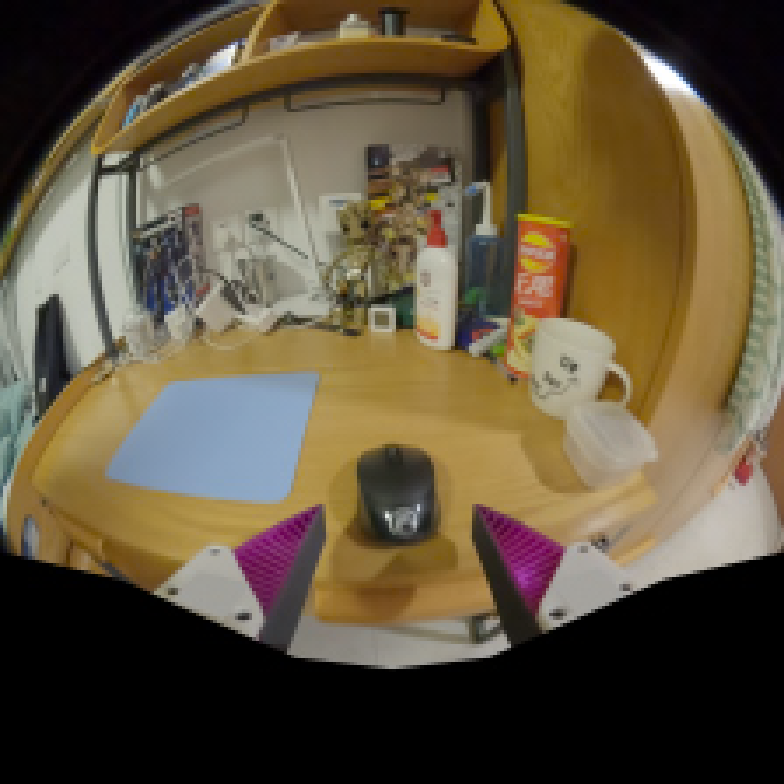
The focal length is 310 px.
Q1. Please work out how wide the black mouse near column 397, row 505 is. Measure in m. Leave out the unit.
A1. 0.049

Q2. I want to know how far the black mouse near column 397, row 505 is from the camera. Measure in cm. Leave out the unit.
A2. 18.9

